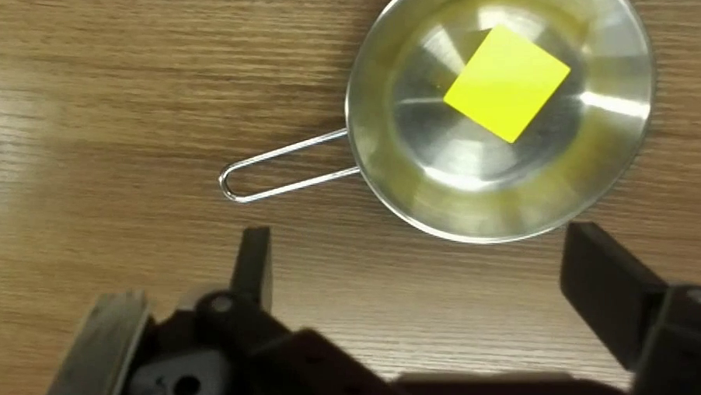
Report the depth value at point (664,247).
31.2 cm
What depth does the camera see point (51,364) at?
34.6 cm
How far does point (691,40) sit from point (553,281)?
13.6 cm
How far back from the lens is point (99,131)?
29.4 cm
Find the distance between point (646,81) and the camera.
26.3 cm
How much farther than point (691,40) is point (553,281) from the camera?
4.4 cm
